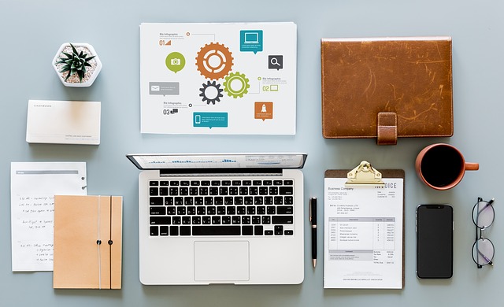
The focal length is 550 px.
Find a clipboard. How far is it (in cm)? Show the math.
Pixel: (358, 225)
Endpoints: (363, 288), (365, 160)
Size in the image = sqrt((365 - 363)^2 + (288 - 160)^2) = 128 px
Actual size: about 25.0 cm
Distance from the camera = focal length * actual size / size in the image = 550 * 25.0 / 128 = 107.4 cm
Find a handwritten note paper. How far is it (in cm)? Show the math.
Pixel: (39, 208)
Endpoints: (21, 270), (53, 162)
Size in the image = sqrt((53 - 21)^2 + (270 - 162)^2) = 113 px
Actual size: about 22.2 cm
Distance from the camera = focal length * actual size / size in the image = 550 * 22.2 / 113 = 108.1 cm
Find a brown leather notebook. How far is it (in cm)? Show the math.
Pixel: (387, 88)
Endpoints: (322, 90), (451, 86)
Size in the image = sqrt((451 - 322)^2 + (90 - 86)^2) = 129 px
Actual size: about 24.7 cm
Distance from the camera = focal length * actual size / size in the image = 550 * 24.7 / 129 = 105.3 cm
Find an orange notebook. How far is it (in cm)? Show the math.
Pixel: (87, 242)
Endpoints: (87, 288), (88, 196)
Size in the image = sqrt((88 - 87)^2 + (288 - 196)^2) = 92 px
Actual size: about 18.1 cm
Distance from the camera = focal length * actual size / size in the image = 550 * 18.1 / 92 = 108.2 cm
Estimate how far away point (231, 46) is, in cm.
107.2
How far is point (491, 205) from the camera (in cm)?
107.3
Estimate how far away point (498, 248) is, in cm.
107.6
